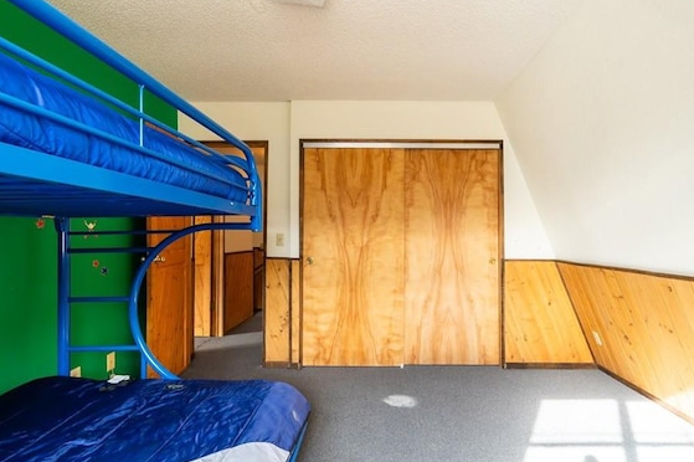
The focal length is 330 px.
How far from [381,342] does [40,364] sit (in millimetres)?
2356

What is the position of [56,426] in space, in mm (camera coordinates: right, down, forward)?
(-1200, 813, 1380)

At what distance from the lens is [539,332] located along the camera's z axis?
296cm

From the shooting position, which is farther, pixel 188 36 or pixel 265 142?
pixel 265 142

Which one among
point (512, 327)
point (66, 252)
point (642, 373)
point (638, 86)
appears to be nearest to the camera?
point (638, 86)

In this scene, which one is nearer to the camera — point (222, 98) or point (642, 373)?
point (642, 373)

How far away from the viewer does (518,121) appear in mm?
2717

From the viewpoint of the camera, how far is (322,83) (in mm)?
2758

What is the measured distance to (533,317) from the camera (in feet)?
9.76

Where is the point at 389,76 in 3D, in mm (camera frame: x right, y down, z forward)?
(334, -1191, 2578)

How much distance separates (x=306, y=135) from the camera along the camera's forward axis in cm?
312

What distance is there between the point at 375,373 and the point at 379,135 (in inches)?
85.2

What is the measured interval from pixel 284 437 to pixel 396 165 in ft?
7.81

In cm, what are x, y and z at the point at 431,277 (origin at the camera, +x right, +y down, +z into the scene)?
(80, 44, 306)

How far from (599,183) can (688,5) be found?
3.56 feet

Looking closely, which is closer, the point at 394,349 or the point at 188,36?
the point at 188,36

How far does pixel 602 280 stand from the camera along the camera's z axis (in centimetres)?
237

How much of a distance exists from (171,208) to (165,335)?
5.67 ft

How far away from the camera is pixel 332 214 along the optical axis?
3.10 meters

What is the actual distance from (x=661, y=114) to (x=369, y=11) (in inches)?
60.2

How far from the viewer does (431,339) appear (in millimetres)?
3029

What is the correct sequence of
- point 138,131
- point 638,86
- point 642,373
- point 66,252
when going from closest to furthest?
point 138,131, point 638,86, point 66,252, point 642,373

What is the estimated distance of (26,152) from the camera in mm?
718
